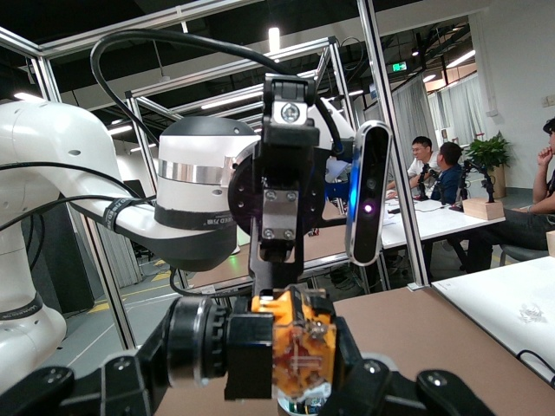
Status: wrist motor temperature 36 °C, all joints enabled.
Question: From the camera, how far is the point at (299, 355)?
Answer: Approx. 127 mm.

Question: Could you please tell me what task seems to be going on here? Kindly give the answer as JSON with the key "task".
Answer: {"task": "operating or testing a robot arm in a workspace"}

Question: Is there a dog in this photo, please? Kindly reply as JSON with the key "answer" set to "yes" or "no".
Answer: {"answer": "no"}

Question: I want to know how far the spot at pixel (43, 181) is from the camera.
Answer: Approx. 492 mm.

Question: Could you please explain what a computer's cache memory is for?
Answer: Cache memory keeps frequently used data close to the processor so it can be reached more quickly.

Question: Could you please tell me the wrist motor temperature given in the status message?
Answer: The wrist motor temperature is 36 °C.

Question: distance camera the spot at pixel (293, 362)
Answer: Approx. 127 mm.

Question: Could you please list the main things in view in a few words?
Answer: Robot arm, gripper, camera, cables, metal frame, tables, people, plant

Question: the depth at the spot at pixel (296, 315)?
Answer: Approx. 131 mm.

